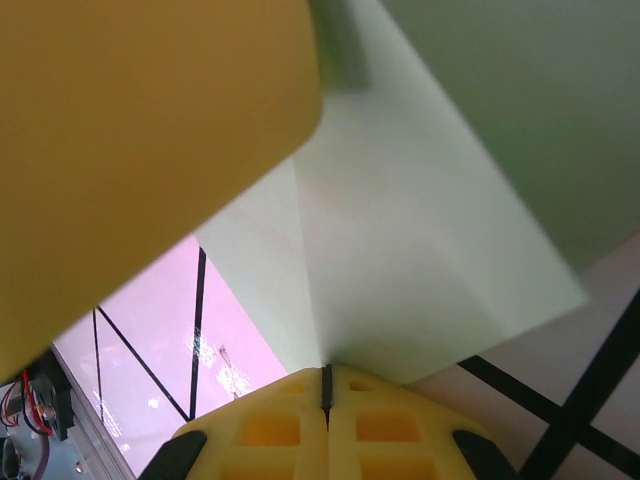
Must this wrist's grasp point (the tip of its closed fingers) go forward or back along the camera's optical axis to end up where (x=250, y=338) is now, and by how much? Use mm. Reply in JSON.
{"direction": "forward", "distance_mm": 23}

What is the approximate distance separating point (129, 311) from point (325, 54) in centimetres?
15.1

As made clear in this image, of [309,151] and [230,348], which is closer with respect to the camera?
[309,151]

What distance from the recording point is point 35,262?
0.027 metres

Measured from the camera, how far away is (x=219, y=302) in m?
0.124

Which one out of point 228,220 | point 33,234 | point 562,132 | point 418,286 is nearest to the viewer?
point 33,234

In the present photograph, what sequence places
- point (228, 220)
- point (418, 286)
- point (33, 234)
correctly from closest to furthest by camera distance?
point (33, 234) → point (418, 286) → point (228, 220)

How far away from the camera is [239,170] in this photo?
3.6cm

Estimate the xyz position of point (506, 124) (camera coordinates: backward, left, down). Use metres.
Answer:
(-0.058, -0.027, -0.018)

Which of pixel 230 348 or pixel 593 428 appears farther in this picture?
pixel 230 348

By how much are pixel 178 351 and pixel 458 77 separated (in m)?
0.137

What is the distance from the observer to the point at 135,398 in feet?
0.656

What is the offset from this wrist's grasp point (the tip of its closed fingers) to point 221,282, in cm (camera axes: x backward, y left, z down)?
(-2.8, 3.2, -2.3)

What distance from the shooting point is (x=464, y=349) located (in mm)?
70

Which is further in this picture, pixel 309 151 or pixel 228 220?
pixel 228 220

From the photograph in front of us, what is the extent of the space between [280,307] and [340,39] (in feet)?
0.210

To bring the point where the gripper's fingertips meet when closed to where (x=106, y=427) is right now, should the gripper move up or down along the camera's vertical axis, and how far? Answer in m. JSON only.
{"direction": "down", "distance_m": 0.084}

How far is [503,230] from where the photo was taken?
0.061 m

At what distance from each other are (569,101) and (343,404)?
0.195ft

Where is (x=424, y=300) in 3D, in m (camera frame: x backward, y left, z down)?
(-0.074, -0.020, 0.010)

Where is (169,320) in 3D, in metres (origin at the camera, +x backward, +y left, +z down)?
(-0.152, 0.058, 0.029)

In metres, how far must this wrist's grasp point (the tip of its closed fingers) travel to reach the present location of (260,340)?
0.028

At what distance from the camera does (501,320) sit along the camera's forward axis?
65 mm

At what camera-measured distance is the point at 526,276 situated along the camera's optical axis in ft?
0.198

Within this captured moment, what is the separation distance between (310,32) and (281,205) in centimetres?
6.0

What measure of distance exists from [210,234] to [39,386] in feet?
1.025

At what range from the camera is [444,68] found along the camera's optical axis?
0.203 feet
